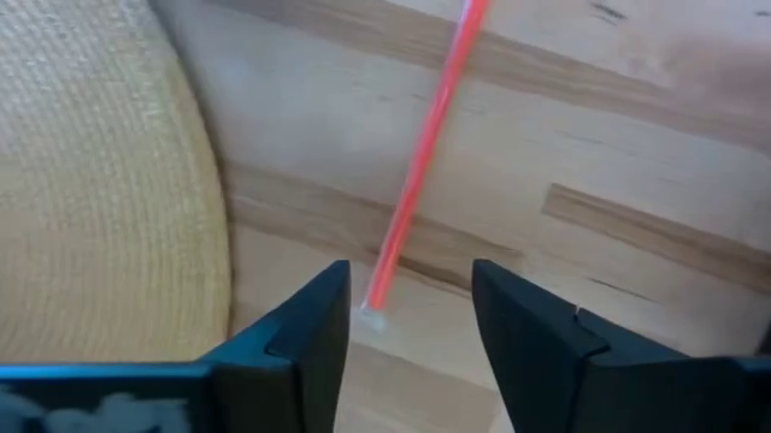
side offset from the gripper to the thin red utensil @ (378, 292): 1.2cm left
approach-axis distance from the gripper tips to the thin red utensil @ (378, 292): 4.4cm
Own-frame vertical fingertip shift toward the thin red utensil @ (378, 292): down
